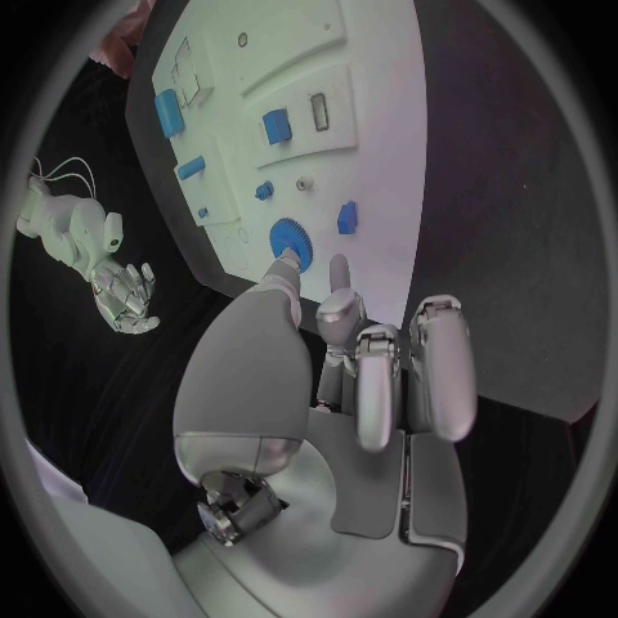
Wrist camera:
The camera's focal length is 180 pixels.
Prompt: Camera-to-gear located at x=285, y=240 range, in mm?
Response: Roughly 200 mm.

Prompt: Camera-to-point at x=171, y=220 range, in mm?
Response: Roughly 379 mm.

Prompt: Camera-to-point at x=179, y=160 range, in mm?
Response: Roughly 212 mm.

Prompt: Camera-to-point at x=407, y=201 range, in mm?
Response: Roughly 123 mm.

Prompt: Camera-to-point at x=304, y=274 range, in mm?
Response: Roughly 245 mm.

